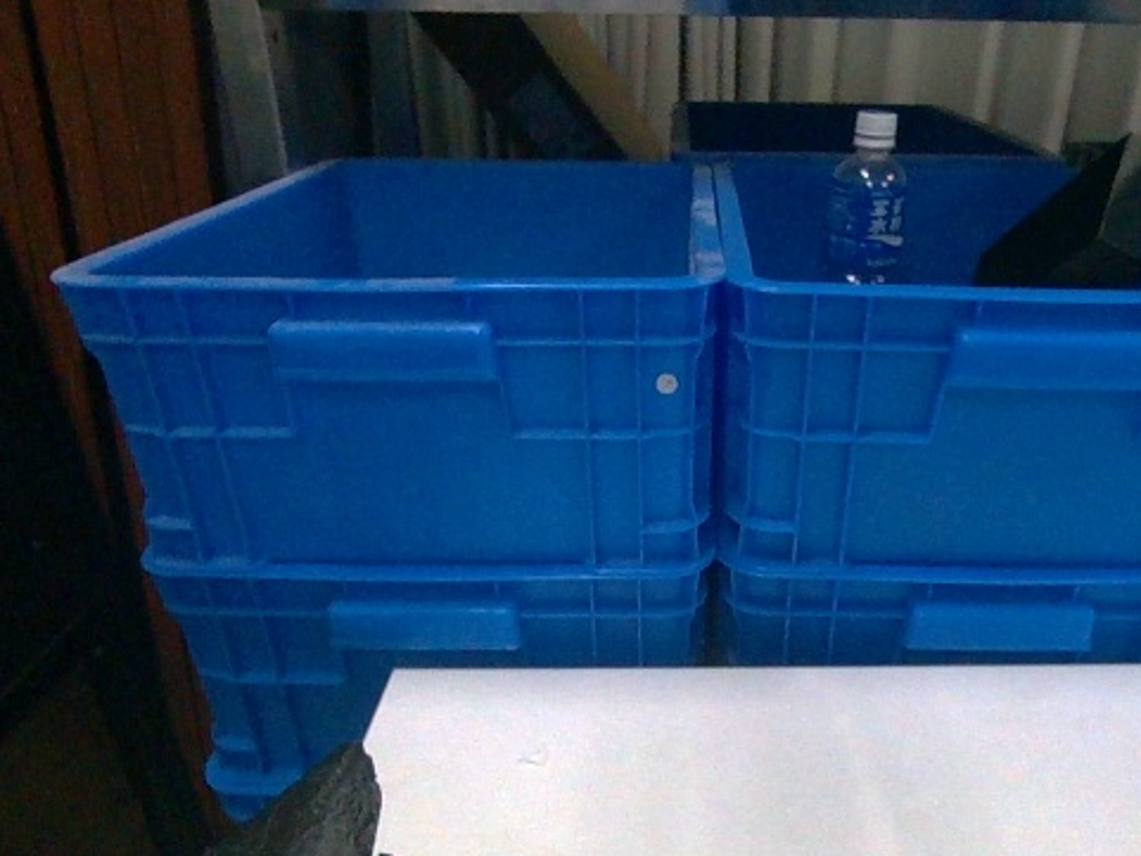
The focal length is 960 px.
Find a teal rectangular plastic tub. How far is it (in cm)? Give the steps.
Pixel: (373, 361)
Edge pixels: (94, 357), (709, 366)
Span in pixels = √((709 - 94)² + (366 - 357)²) = 615 px
Actual span ≈ 29.4 cm
Depth = focal length × actual span / span in pixels = 960 × 29.4 / 615 = 45.9 cm
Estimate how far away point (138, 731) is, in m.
1.058
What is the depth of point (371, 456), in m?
0.477
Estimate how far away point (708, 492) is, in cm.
51.6
